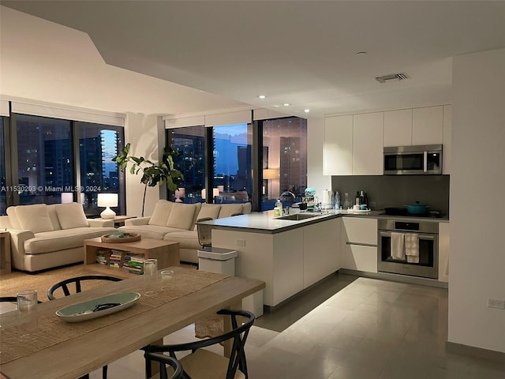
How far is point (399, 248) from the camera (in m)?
4.750
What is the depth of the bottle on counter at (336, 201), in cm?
585.5
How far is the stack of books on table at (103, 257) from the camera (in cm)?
567.6
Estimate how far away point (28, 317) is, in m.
1.766
